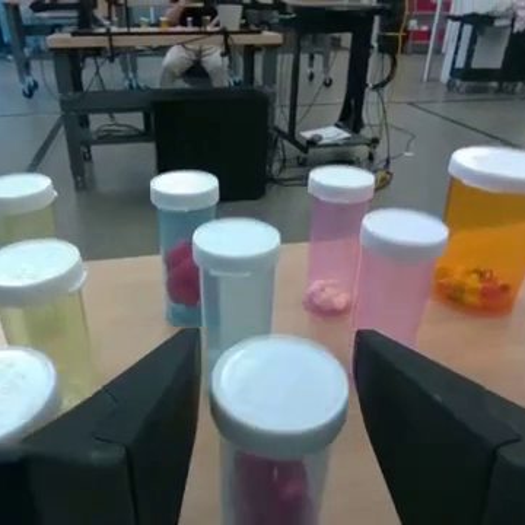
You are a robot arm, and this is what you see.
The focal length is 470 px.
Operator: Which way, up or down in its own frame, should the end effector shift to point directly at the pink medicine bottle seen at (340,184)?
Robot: up
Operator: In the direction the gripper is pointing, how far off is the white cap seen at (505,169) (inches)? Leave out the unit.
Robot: 3.7
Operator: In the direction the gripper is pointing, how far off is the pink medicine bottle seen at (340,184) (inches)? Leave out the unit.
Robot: 3.5
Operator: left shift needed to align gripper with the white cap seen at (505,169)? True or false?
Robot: false
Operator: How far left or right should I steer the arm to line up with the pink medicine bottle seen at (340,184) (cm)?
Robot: 3.1 right
